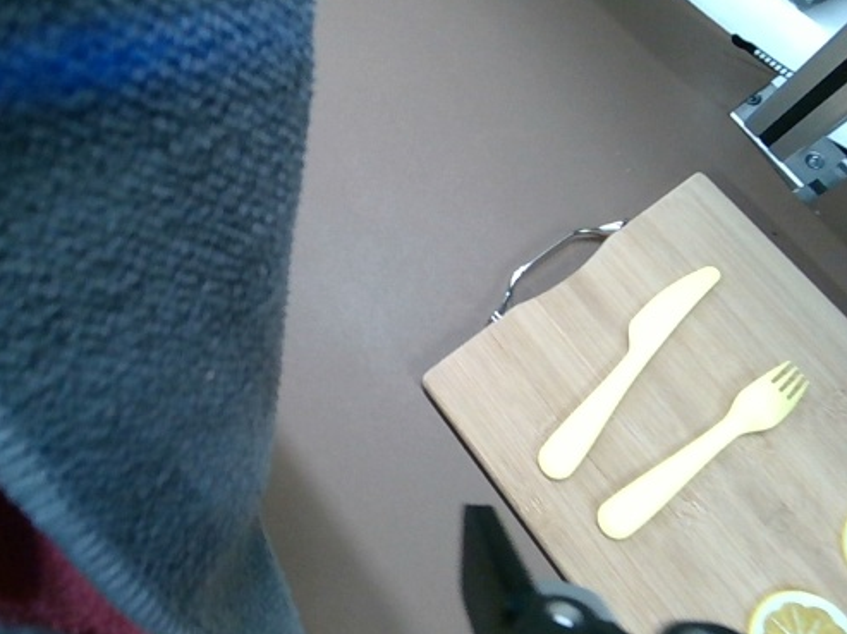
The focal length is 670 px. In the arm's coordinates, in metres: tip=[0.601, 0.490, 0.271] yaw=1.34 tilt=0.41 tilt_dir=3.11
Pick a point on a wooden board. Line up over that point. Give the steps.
Wooden board: at (751, 531)
Where the gripper would land: (286, 523)
Gap right in the picture ≈ 0.238 m
Gap up in the picture ≈ -0.024 m
Picture right, in the arm's axes = (cos(yaw), sin(yaw)) = (cos(1.34), sin(1.34)) = (0.229, 0.973)
Picture up, in the arm's axes = (-sin(yaw), cos(yaw)) = (-0.973, 0.229)
Move = gap right × picture right + gap up × picture up = 0.238 × (0.229, 0.973) + (-0.024) × (-0.973, 0.229) = (0.078, 0.226) m
New position = tip + move = (0.601, 0.490) + (0.078, 0.226) = (0.679, 0.716) m
Length of the move = √(0.078² + 0.226²) = 0.239 m
Lined up to begin with (within 0.02 m)? 0.239 ≥ 0.02, so no
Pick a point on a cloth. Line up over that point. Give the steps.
Cloth: at (45, 67)
Where the gripper would land: (286, 523)
Gap right in the picture ≈ -0.008 m
Gap up in the picture ≈ 0.051 m
Picture right, in the arm's axes = (cos(yaw), sin(yaw)) = (cos(1.34), sin(1.34)) = (0.229, 0.973)
Picture up, in the arm's axes = (-sin(yaw), cos(yaw)) = (-0.973, 0.229)
Move = gap right × picture right + gap up × picture up = -0.008 × (0.229, 0.973) + 0.051 × (-0.973, 0.229) = (-0.051, 0.004) m
New position = tip + move = (0.601, 0.490) + (-0.051, 0.004) = (0.550, 0.494) m
Length of the move = √((-0.051)² + 0.004²) = 0.051 m
Lined up to begin with (within 0.02 m)? 0.051 ≥ 0.02, so no
